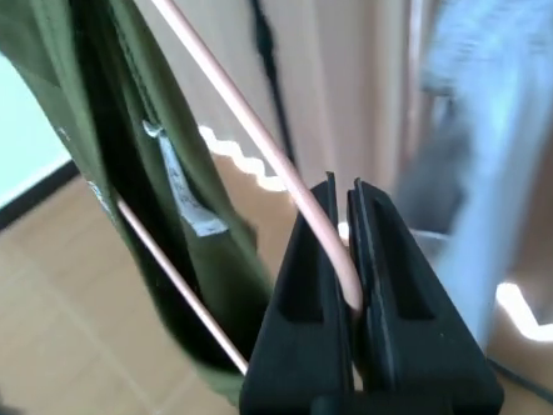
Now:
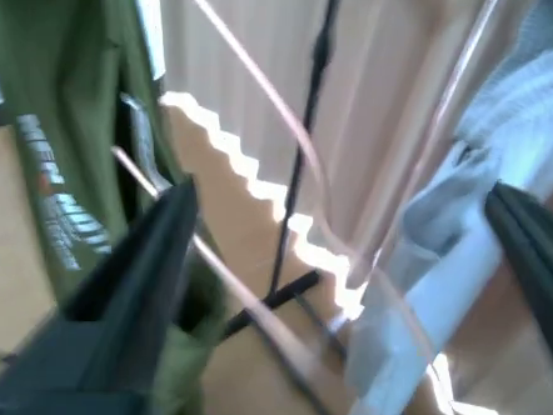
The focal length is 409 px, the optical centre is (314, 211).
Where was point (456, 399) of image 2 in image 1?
[540, 323]
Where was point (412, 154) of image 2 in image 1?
[402, 101]
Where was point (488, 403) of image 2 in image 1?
out of view
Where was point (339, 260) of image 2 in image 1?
hidden
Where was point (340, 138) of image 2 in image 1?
[326, 111]
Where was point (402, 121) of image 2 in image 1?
[379, 72]
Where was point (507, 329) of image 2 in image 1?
out of view
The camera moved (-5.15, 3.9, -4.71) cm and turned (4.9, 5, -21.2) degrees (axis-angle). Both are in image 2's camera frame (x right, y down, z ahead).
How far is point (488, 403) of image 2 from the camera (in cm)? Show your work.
In image 1: out of view, so can't triangulate
Depth by eye ≈ 102.6 cm
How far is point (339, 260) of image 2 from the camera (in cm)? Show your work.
In image 1: hidden, so can't triangulate
Depth by eye ≈ 125.7 cm
